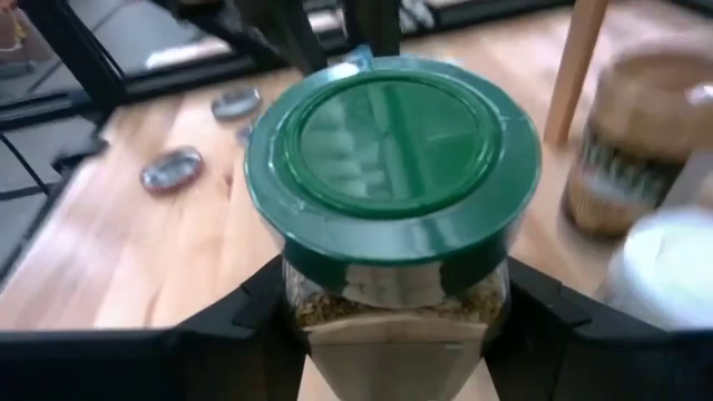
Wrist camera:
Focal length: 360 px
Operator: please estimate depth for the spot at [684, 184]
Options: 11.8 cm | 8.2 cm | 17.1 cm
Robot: 17.1 cm
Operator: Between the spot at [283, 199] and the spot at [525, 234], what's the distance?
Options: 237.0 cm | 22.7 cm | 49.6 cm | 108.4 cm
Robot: 22.7 cm
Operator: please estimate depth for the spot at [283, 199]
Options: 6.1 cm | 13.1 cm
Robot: 6.1 cm
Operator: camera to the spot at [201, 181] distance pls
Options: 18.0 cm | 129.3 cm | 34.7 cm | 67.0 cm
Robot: 34.7 cm
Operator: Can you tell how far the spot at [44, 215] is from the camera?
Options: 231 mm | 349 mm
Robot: 349 mm
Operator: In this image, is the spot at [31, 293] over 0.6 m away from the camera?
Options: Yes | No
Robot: No
